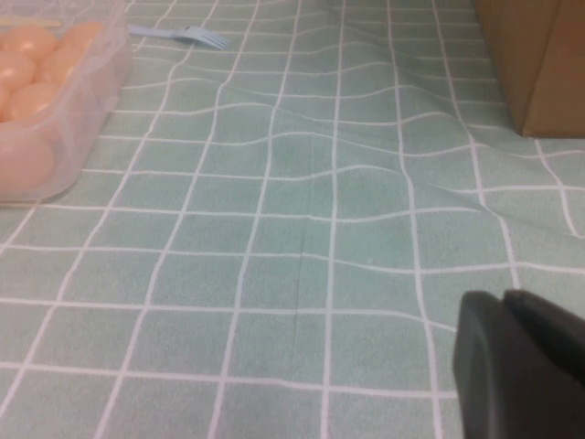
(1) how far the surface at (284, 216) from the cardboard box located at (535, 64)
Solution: 19.5cm
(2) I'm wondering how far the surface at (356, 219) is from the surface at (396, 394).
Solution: 11.5cm
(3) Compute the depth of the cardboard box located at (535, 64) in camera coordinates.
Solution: 36.4cm
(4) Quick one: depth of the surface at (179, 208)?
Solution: 34.2cm
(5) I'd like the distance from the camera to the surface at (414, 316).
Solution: 27.2cm
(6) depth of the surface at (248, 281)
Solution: 29.5cm
